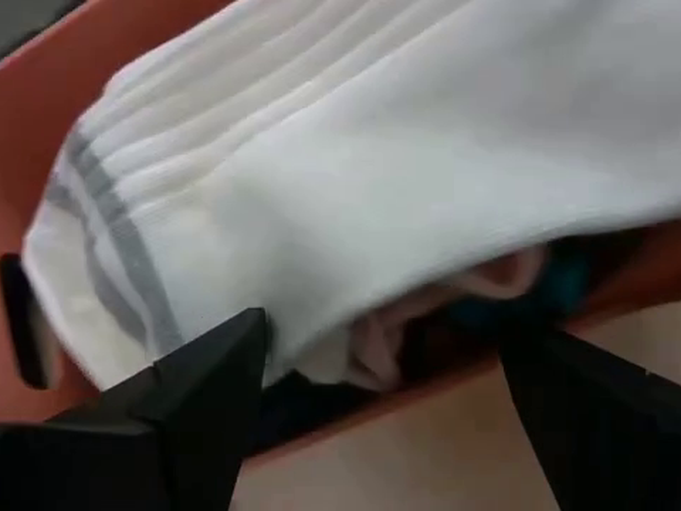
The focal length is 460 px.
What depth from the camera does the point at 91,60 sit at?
0.150 m

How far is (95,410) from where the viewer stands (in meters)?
0.062

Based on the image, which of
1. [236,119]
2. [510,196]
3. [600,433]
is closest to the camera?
[600,433]

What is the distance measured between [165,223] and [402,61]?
73 millimetres

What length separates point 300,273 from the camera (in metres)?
0.105

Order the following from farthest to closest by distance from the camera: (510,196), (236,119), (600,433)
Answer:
1. (236,119)
2. (510,196)
3. (600,433)

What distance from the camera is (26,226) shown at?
0.163 meters

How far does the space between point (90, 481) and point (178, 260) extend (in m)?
0.079

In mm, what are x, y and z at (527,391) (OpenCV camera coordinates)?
(38, 28, 92)

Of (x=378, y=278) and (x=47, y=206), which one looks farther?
(x=47, y=206)

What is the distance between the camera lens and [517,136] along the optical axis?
9.6cm

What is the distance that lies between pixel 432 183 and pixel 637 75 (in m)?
0.044

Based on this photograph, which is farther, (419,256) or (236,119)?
(236,119)

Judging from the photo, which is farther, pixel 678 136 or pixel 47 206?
pixel 47 206

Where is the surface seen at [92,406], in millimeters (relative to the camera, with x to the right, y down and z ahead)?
(-35, 21, 64)

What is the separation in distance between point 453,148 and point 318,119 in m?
0.033

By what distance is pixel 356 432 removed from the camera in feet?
0.568

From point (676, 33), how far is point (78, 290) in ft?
0.519

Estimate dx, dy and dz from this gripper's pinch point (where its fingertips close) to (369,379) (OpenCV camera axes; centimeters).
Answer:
(-0.3, 1.3, 1.3)

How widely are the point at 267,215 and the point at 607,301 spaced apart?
0.290 feet

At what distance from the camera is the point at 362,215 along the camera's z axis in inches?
3.95

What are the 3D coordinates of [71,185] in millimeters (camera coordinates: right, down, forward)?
(-80, -21, 136)

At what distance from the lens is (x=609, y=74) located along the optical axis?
0.296ft

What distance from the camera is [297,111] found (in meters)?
0.114

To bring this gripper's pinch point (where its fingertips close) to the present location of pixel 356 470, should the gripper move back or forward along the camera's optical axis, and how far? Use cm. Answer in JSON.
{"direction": "forward", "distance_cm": 6.1}

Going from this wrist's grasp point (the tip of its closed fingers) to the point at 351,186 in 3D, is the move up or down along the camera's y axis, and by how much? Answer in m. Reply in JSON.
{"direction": "up", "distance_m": 0.035}

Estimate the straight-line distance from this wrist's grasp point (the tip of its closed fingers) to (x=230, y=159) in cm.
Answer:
5.9
